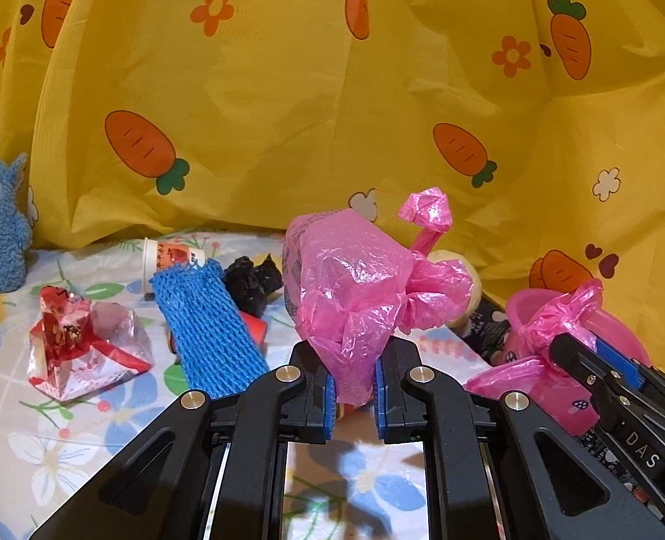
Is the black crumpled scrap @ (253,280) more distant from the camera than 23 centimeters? Yes.
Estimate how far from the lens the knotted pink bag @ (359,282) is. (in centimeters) 9.1 centimeters or so.
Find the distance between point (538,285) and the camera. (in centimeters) Depth: 54.4 centimeters.
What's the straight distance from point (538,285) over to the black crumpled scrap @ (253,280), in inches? approx 22.1 inches
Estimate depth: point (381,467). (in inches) The camera is 8.7 inches from point (381,467).
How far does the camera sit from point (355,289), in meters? I'd say 0.091 meters.
